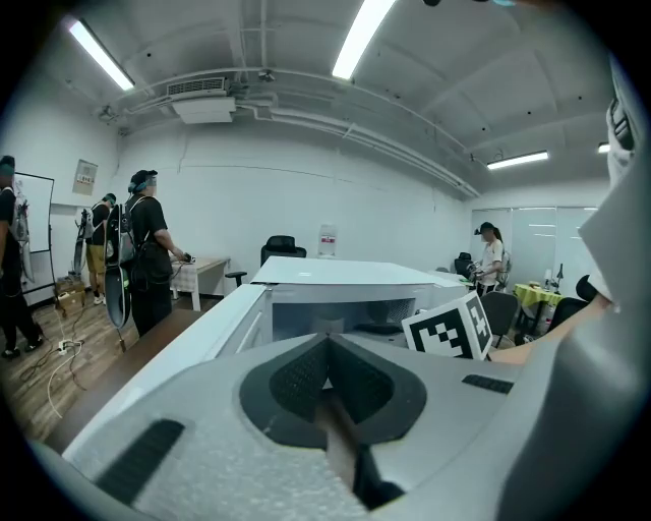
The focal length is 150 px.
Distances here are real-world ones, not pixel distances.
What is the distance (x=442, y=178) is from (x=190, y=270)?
168.67 inches

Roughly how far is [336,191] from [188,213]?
2385 mm

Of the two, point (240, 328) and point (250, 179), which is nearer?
point (240, 328)

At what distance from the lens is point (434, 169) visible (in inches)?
91.58

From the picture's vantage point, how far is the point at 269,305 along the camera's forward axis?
0.697ft

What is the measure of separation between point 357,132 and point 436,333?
2641mm

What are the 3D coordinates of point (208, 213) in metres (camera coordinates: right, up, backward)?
(-1.784, 0.694, -1.967)

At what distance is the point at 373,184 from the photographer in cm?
252.1

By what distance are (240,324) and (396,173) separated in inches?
131.85

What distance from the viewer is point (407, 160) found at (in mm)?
2252

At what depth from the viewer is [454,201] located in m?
3.08

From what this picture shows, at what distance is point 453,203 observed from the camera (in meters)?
3.07

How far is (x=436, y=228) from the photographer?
9.740ft

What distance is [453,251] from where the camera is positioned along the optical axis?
3.19 m

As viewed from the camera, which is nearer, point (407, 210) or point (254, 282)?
point (254, 282)

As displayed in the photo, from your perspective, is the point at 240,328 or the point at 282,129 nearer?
the point at 240,328

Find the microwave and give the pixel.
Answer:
(336, 274)

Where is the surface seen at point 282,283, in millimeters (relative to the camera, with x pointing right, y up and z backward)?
(-62, -36, -217)
